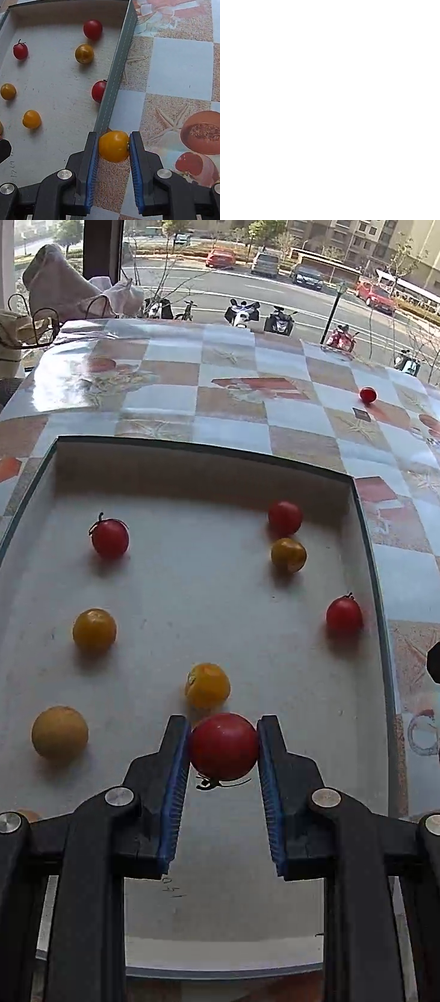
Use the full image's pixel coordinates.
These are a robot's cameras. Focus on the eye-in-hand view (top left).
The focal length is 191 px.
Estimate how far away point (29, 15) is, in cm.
26.8
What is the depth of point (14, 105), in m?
0.24
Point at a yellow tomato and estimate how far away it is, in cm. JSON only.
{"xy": [114, 146], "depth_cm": 11.2}
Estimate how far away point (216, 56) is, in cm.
17.4
